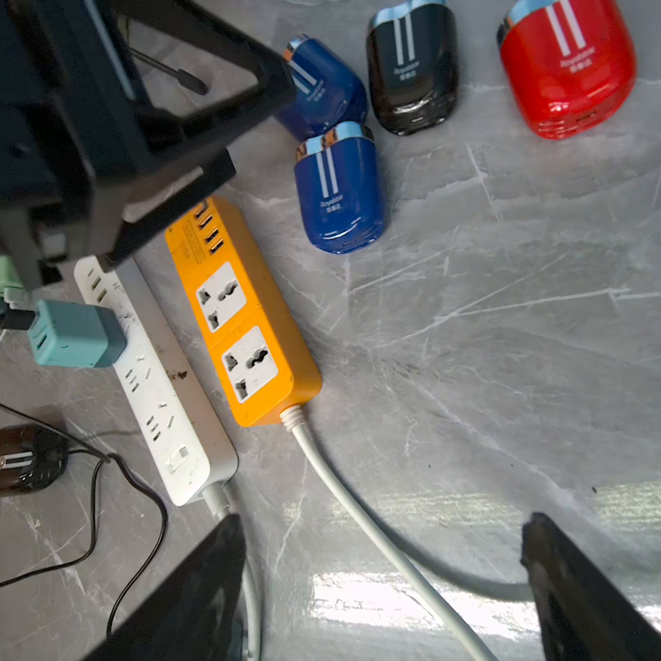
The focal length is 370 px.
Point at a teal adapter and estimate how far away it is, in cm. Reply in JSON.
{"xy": [75, 331], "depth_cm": 25.3}
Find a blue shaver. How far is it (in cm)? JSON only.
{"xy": [336, 168], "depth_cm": 22.1}
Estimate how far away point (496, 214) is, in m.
0.215
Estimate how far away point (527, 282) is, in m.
0.204
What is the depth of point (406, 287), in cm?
23.0
